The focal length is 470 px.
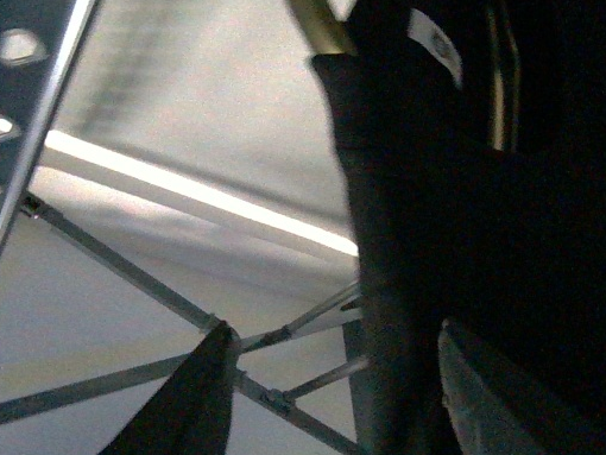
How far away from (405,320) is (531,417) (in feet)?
0.10

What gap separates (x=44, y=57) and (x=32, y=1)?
2.7 cm

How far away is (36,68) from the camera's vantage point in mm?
200

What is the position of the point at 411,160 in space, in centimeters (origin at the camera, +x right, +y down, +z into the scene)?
(2.7, -1.7, 12.0)

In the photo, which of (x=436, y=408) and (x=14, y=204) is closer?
(x=436, y=408)

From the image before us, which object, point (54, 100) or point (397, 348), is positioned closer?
point (397, 348)

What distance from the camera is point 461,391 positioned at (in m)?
0.09

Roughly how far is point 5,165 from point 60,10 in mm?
100

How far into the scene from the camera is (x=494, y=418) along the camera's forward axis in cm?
8.2

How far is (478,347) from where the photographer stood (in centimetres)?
8.9

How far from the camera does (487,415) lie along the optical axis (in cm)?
8.4

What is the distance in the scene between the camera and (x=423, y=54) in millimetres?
160

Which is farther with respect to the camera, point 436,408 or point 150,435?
point 436,408

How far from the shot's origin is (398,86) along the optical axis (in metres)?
0.14

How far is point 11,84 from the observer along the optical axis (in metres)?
0.20

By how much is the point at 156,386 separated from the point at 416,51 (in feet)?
0.43

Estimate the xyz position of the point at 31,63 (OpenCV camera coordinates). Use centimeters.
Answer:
(-11.7, -7.1, 19.8)

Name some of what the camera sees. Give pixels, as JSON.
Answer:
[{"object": "hook", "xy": [304, 5]}]
